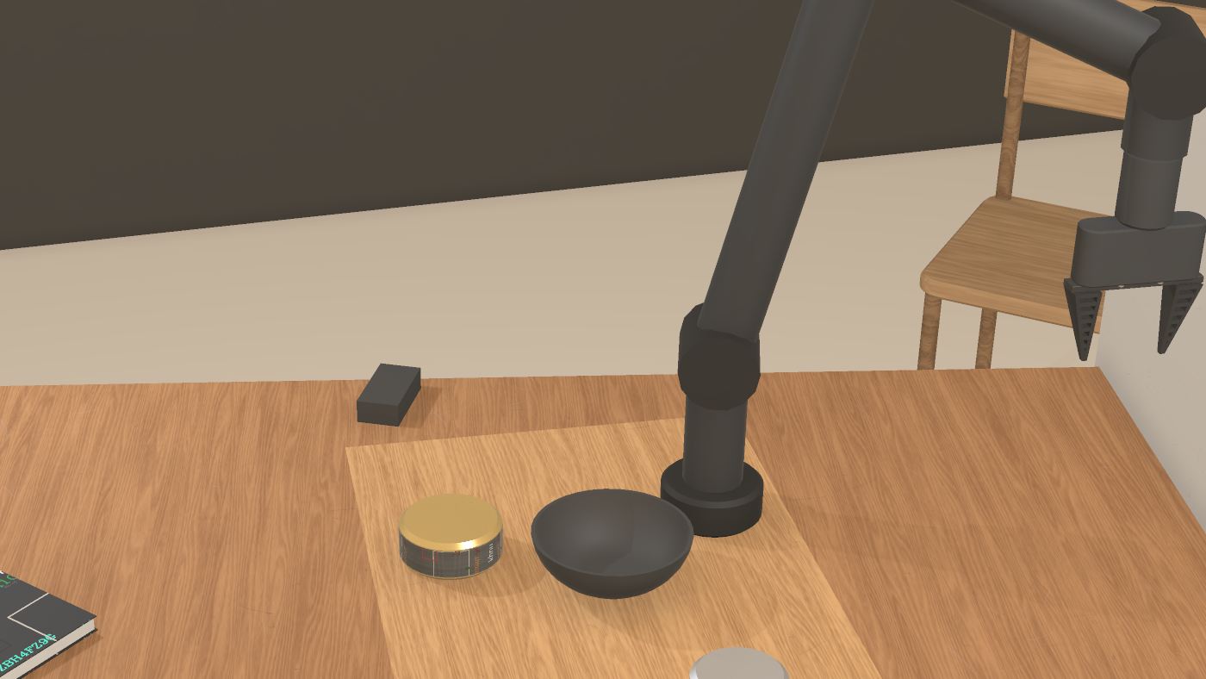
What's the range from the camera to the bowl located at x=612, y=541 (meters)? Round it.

Approximately 1.7 m.

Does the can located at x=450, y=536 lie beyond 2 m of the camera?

No.

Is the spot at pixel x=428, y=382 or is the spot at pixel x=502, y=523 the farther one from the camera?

The spot at pixel x=428, y=382.

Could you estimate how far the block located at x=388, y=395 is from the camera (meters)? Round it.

Approximately 1.9 m.

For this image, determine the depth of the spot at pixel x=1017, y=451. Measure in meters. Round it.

Approximately 1.9 m.

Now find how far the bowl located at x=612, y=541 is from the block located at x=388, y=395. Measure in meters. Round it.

Approximately 0.3 m.

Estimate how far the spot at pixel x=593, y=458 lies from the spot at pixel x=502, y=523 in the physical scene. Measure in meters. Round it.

Approximately 0.2 m.

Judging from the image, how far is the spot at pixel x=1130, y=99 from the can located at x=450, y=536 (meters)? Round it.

Approximately 0.6 m.

